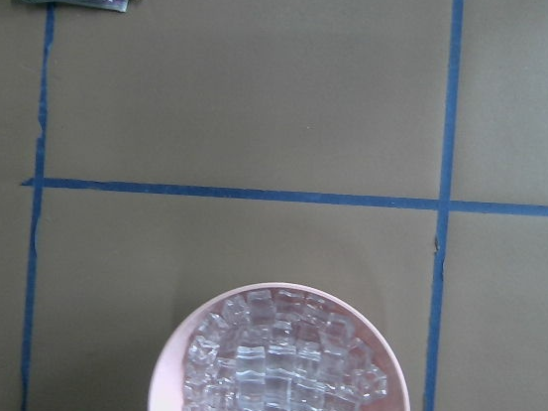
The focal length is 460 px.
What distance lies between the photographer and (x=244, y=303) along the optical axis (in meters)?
0.396

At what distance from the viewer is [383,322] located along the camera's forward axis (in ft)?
1.458

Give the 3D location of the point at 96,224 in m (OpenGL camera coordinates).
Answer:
(-0.180, -0.020, -0.461)

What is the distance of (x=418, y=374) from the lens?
1.454 feet

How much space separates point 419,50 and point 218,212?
0.249 metres

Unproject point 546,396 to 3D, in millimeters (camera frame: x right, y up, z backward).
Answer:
(255, -179, -436)

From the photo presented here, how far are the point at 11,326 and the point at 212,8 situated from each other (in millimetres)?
384

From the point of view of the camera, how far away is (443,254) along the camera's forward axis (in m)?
0.440

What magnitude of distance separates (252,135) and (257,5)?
0.419 feet

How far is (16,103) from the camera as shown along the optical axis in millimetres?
465

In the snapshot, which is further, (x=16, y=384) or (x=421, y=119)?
(x=16, y=384)

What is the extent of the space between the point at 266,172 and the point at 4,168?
0.272 m

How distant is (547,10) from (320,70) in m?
0.217

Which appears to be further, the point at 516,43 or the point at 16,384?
the point at 16,384

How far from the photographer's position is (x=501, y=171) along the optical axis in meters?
0.436

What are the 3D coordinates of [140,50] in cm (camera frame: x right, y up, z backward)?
(-13.5, 15.6, -45.6)

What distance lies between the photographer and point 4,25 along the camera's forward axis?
1.524ft

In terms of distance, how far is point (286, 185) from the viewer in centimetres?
44.9

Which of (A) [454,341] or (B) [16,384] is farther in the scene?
(B) [16,384]

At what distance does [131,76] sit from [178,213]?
0.146 metres

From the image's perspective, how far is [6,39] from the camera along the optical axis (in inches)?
18.29
